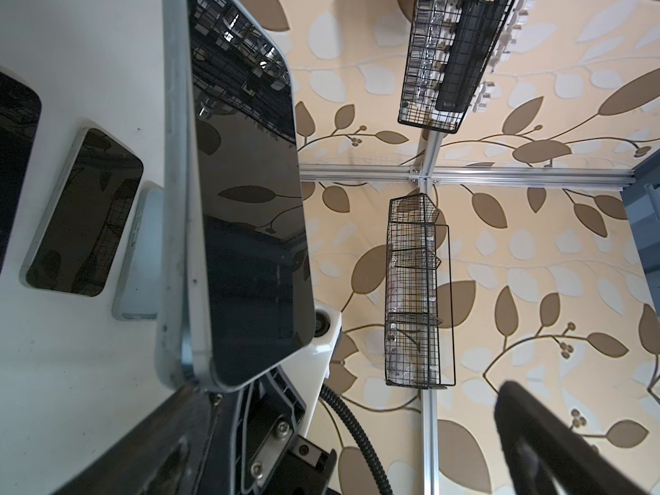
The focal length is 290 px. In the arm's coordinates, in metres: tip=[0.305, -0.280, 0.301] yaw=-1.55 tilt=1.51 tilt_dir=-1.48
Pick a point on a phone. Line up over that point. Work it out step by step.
Phone: pixel (237, 315)
Spot straight below the gripper: (230, 395)
Offset right in the image ~ 0.015 m
Offset up in the image ~ 0.018 m
Image right, in the arm's axes = (cos(yaw), sin(yaw)) = (cos(-1.55), sin(-1.55)) = (0.021, -1.000)
Image up, in the arm's axes = (-sin(yaw), cos(yaw)) = (1.000, 0.021)
Move = offset right * image right + offset up * image up = 0.015 * (0.021, -1.000) + 0.018 * (1.000, 0.021) = (0.018, -0.015) m
Target = tip + move = (0.305, -0.280) + (0.018, -0.015) = (0.323, -0.295) m
Length of the move = sqrt(0.018**2 + (-0.015)**2) = 0.023 m
Already lined up (within 0.02 m)? 0.023 >= 0.02, so no
